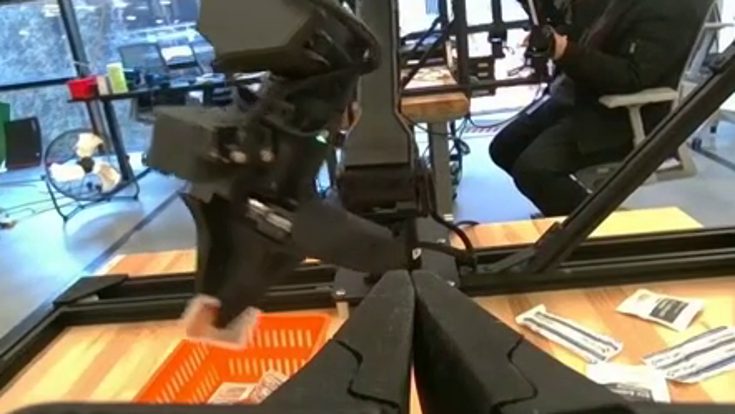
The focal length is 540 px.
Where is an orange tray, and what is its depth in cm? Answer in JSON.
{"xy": [286, 340], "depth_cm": 45.5}
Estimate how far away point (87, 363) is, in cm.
52.3
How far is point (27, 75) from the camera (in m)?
4.492
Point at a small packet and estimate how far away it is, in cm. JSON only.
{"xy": [652, 306], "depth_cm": 49.3}
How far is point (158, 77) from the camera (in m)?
4.273
